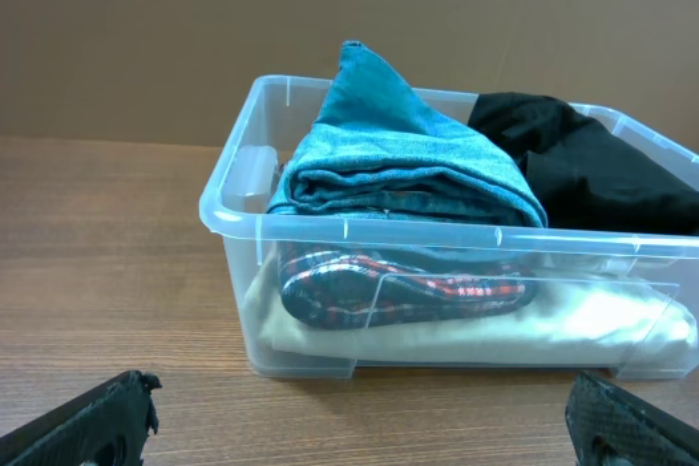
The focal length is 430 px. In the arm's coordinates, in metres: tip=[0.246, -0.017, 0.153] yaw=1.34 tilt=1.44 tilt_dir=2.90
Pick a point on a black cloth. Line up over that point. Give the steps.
Black cloth: at (605, 190)
Going straight down, the gripper lands: below the picture
Offset right in the picture: about 0.165 m
Offset up in the picture: about 0.194 m
Picture right, in the arm's axes = (cos(yaw), sin(yaw)) = (cos(1.34), sin(1.34)) = (0.229, 0.973)
Picture up, in the arm's axes = (-sin(yaw), cos(yaw)) = (-0.973, 0.229)
Move = offset right * picture right + offset up * picture up = 0.165 * (0.229, 0.973) + 0.194 * (-0.973, 0.229) = (-0.151, 0.205) m
Target = tip + move = (0.246, -0.017) + (-0.151, 0.205) = (0.095, 0.188) m
Distance to move = sqrt((-0.151)^2 + 0.205^2) = 0.255 m
Lined up already (within 0.02 m)? 0.255 >= 0.02, so no
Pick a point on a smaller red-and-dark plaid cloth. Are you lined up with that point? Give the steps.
Smaller red-and-dark plaid cloth: at (332, 276)
Going straight down, the gripper lands: below the picture
Offset right in the picture: about -0.008 m
Offset up in the picture: about 0.122 m
Picture right, in the arm's axes = (cos(yaw), sin(yaw)) = (cos(1.34), sin(1.34)) = (0.229, 0.973)
Picture up, in the arm's axes = (-sin(yaw), cos(yaw)) = (-0.973, 0.229)
Move = offset right * picture right + offset up * picture up = -0.008 * (0.229, 0.973) + 0.122 * (-0.973, 0.229) = (-0.121, 0.020) m
Target = tip + move = (0.246, -0.017) + (-0.121, 0.020) = (0.125, 0.003) m
Distance to move = sqrt((-0.121)^2 + 0.020^2) = 0.123 m
Lined up (within 0.02 m)? 0.123 >= 0.02, so no
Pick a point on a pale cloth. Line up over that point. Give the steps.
Pale cloth: at (596, 323)
Going straight down, the gripper lands: below the picture
Offset right in the picture: about 0.172 m
Offset up in the picture: about 0.150 m
Picture right, in the arm's axes = (cos(yaw), sin(yaw)) = (cos(1.34), sin(1.34)) = (0.229, 0.973)
Picture up, in the arm's axes = (-sin(yaw), cos(yaw)) = (-0.973, 0.229)
Move = offset right * picture right + offset up * picture up = 0.172 * (0.229, 0.973) + 0.150 * (-0.973, 0.229) = (-0.107, 0.202) m
Target = tip + move = (0.246, -0.017) + (-0.107, 0.202) = (0.139, 0.185) m
Distance to move = sqrt((-0.107)^2 + 0.202^2) = 0.229 m
Lined up already (within 0.02 m)? 0.229 >= 0.02, so no
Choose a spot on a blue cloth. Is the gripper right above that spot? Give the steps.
Blue cloth: at (390, 163)
Going straight down, the gripper lands: below the picture
Offset right in the picture: about 0.020 m
Offset up in the picture: about 0.179 m
Picture right, in the arm's axes = (cos(yaw), sin(yaw)) = (cos(1.34), sin(1.34)) = (0.229, 0.973)
Picture up, in the arm's axes = (-sin(yaw), cos(yaw)) = (-0.973, 0.229)
Move = offset right * picture right + offset up * picture up = 0.020 * (0.229, 0.973) + 0.179 * (-0.973, 0.229) = (-0.170, 0.060) m
Target = tip + move = (0.246, -0.017) + (-0.170, 0.060) = (0.076, 0.043) m
Distance to move = sqrt((-0.170)^2 + 0.060^2) = 0.180 m
Lined up (within 0.02 m)? 0.180 >= 0.02, so no
